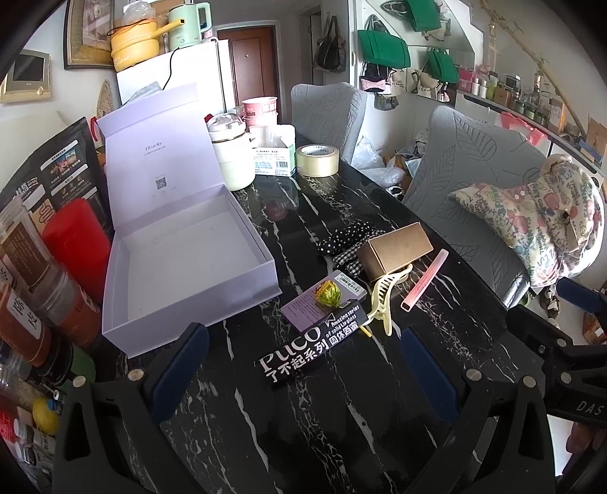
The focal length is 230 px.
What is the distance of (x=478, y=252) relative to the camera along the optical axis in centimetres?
40.4

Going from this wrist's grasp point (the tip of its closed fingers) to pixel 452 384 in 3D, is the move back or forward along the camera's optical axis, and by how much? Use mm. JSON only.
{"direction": "back", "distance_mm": 72}

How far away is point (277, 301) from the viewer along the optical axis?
0.276 m

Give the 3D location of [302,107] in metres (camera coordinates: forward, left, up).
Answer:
(0.775, -0.001, 0.584)

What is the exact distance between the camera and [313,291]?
265 mm

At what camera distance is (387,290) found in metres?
0.258

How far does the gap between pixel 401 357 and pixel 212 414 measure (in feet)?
0.667

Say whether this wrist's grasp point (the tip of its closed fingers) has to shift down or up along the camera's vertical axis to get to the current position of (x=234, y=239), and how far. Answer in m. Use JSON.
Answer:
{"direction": "up", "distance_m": 0.062}

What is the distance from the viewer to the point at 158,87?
15.40 inches

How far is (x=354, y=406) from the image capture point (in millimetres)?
184

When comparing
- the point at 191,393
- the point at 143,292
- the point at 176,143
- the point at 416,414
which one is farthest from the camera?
the point at 176,143

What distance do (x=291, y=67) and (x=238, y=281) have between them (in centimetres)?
357.8

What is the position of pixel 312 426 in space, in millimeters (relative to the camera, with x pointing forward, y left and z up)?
(172, -9, -155)

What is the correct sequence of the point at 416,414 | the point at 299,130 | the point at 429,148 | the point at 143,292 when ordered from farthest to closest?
the point at 299,130
the point at 429,148
the point at 143,292
the point at 416,414

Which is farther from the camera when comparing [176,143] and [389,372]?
[176,143]

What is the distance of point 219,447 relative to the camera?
0.154 metres

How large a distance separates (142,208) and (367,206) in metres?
0.408

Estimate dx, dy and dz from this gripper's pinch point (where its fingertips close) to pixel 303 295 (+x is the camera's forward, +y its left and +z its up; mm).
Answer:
(131, -1, -9)

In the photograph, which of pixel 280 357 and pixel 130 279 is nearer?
pixel 280 357

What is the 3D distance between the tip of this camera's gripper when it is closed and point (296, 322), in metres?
0.112

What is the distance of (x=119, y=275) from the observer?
0.898ft

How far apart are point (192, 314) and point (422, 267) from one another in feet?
1.007

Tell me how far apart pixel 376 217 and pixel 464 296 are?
0.200m

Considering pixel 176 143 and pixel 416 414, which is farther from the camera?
pixel 176 143

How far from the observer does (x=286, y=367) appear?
0.196m

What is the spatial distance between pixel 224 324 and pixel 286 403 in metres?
0.116

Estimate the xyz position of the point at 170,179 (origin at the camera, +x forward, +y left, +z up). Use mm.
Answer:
(348, 234, 138)
